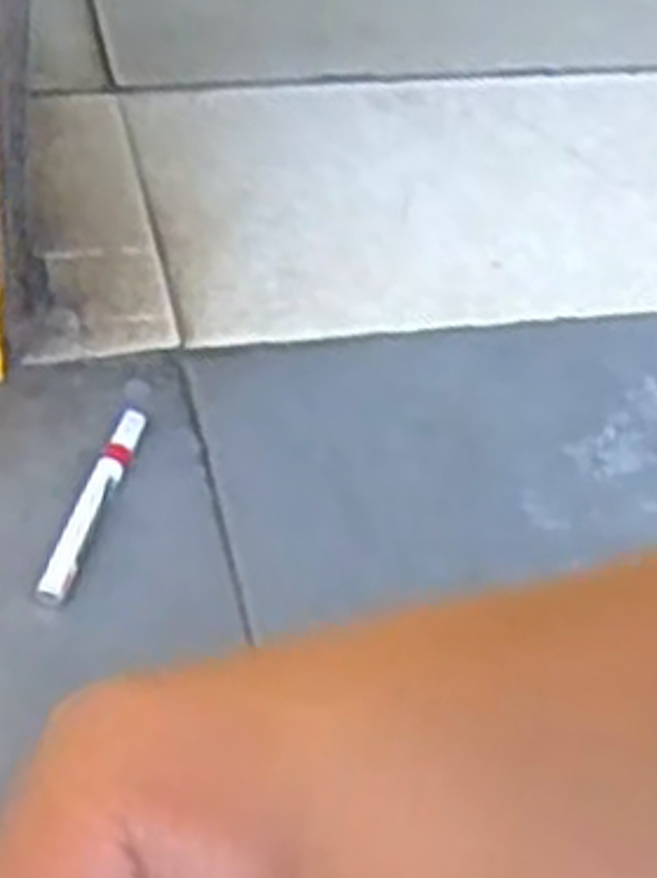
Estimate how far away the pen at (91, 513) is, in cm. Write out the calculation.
Opposite edges: (137, 408), (46, 604)
Physical span across the line of sight ≈ 12.4 cm
Apparent span = √((137 − 46)² + (604 − 408)²) = 216 px
Focal length ≈ 1630 px
Distance from the camera = focal length × physical span ÷ apparent span = 1630 × 12.4 ÷ 216 = 93.6 cm
